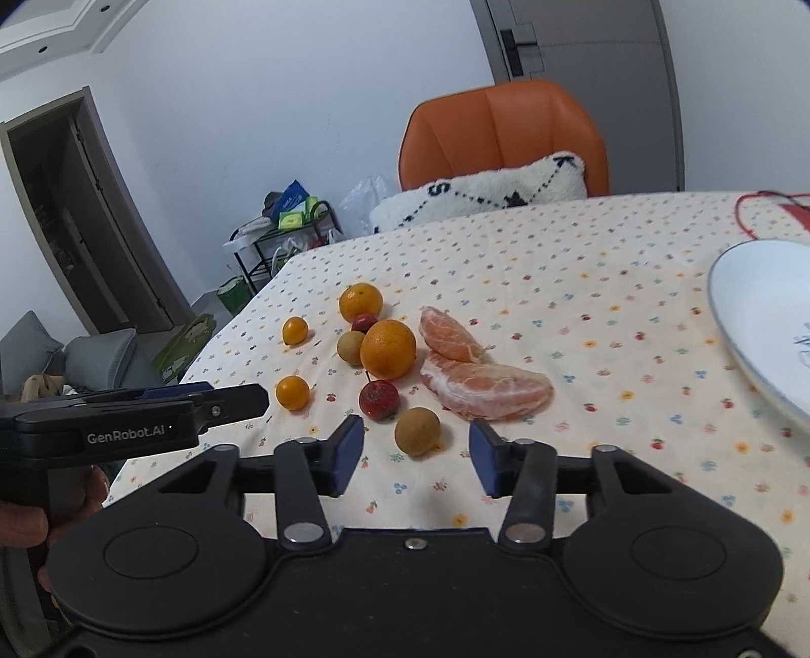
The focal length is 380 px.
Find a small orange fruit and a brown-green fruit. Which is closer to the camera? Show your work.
Small orange fruit: at (389, 343), depth: about 25.2 cm
Brown-green fruit: at (417, 433), depth: about 20.4 cm
Comparison: 20.4 < 25.2
Closer to the camera: brown-green fruit
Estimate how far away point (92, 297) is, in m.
2.515
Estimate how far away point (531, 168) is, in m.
0.747
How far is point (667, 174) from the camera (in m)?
1.463
